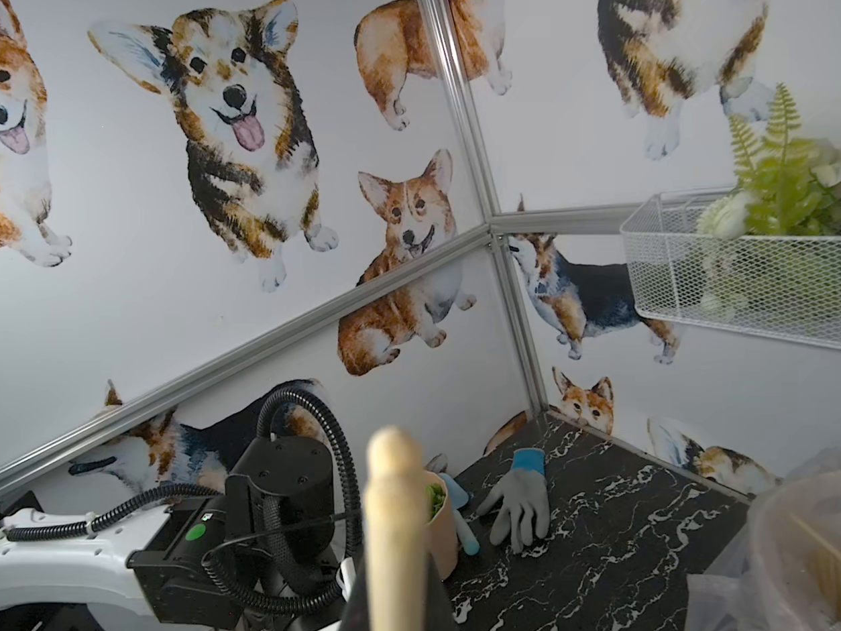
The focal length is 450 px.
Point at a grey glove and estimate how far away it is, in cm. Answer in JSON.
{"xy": [522, 488], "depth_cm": 81.0}
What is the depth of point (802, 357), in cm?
57.0
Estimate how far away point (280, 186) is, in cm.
74.2
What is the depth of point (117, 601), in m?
0.333
